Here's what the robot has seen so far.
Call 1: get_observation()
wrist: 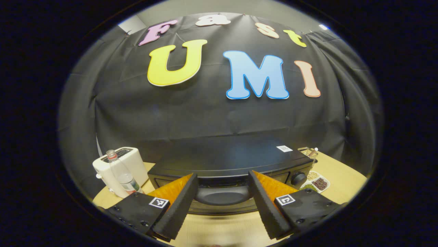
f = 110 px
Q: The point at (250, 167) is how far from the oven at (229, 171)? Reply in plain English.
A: The distance is about 3.9 centimetres.
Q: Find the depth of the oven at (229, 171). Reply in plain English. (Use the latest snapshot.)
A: Depth: 17.4 centimetres.
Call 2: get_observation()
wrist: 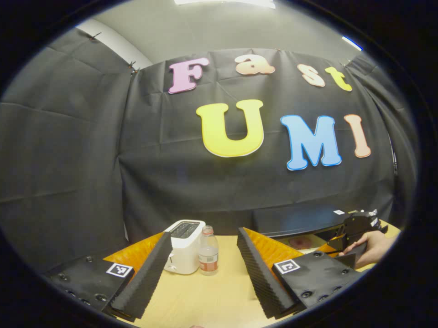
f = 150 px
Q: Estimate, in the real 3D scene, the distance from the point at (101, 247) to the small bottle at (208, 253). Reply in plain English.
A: Roughly 59.2 centimetres.
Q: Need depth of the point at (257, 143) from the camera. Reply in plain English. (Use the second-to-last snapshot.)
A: Depth: 30.8 centimetres.
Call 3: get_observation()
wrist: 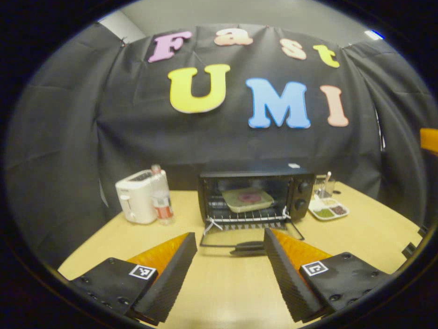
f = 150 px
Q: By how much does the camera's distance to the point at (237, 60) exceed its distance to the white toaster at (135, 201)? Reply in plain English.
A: It's 22.0 centimetres farther away.
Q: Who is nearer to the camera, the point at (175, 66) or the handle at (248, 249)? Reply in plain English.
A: The handle at (248, 249) is in front.
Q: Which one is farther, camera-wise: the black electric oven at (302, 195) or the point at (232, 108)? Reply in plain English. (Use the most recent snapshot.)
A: The point at (232, 108) is more distant.
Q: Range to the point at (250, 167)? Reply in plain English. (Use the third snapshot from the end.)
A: About 18.1 centimetres.
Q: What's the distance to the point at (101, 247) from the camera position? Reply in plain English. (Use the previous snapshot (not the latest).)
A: It's about 43.9 centimetres away.
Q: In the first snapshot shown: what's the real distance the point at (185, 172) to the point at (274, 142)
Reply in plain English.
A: About 25.7 centimetres, straight-line.
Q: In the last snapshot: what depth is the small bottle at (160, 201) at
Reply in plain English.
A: 46.5 centimetres.
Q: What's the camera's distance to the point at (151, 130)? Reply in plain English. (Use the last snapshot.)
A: Approximately 75.0 centimetres.
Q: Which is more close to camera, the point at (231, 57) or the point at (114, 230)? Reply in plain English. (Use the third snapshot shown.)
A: The point at (114, 230), it seems.
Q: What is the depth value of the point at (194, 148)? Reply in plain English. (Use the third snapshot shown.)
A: Roughly 77.5 centimetres.
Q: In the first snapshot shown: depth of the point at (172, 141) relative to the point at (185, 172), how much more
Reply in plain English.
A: Looks like 34.6 centimetres.
